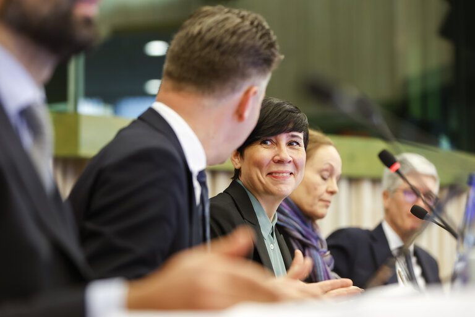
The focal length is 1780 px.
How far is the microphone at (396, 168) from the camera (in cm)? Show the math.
Edge pixels: (380, 150), (457, 236)
True span across the view ≈ 22.0 cm
Apparent span = √((457 − 380)² + (236 − 150)²) = 115 px
Depth = focal length × true span ÷ apparent span = 1780 × 22.0 ÷ 115 = 340.5 cm
